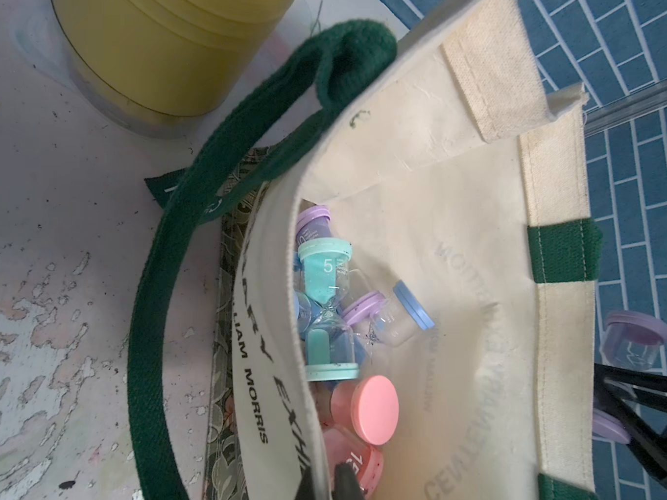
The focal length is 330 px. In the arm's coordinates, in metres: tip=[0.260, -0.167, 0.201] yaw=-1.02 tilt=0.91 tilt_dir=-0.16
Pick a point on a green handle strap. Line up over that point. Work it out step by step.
Green handle strap: at (344, 57)
Where the gripper would land: (163, 381)
Offset right in the image ~ -0.011 m (as if seen from straight overhead; perspective puts the point's pixel right of the landing spot)
Offset up in the image ~ 0.104 m
Image right, in the arm's axes = (cos(yaw), sin(yaw)) = (cos(-1.02), sin(-1.02)) = (0.523, -0.852)
Image up, in the arm's axes = (-sin(yaw), cos(yaw)) = (0.852, 0.523)
Move = offset right * image right + offset up * image up = -0.011 * (0.523, -0.852) + 0.104 * (0.852, 0.523) = (0.083, 0.064) m
Goal = tip + move = (0.260, -0.167) + (0.083, 0.064) = (0.343, -0.103) m
Length of the move = sqrt(0.083**2 + 0.064**2) = 0.105 m
Lined up already (within 0.02 m)? 0.105 >= 0.02, so no
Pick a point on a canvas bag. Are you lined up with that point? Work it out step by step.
Canvas bag: at (484, 408)
Where the gripper would land: (163, 381)
Offset right in the image ~ 0.181 m
Offset up in the image ~ -0.019 m
Image right, in the arm's axes = (cos(yaw), sin(yaw)) = (cos(-1.02), sin(-1.02)) = (0.523, -0.852)
Image up, in the arm's axes = (-sin(yaw), cos(yaw)) = (0.852, 0.523)
Move = offset right * image right + offset up * image up = 0.181 * (0.523, -0.852) + (-0.019) * (0.852, 0.523) = (0.078, -0.164) m
Goal = tip + move = (0.260, -0.167) + (0.078, -0.164) = (0.338, -0.331) m
Length of the move = sqrt(0.078**2 + (-0.164)**2) = 0.182 m
Lined up (within 0.02 m)? 0.182 >= 0.02, so no
